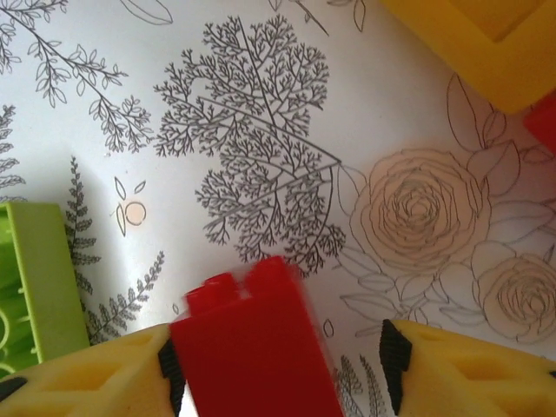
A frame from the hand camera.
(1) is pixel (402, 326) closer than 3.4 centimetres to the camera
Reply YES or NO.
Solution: NO
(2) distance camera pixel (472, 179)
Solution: About 10.4 centimetres
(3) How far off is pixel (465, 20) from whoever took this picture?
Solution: About 7.3 centimetres
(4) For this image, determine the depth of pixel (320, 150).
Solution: About 10.7 centimetres
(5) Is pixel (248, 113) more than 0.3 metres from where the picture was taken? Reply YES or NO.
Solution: NO
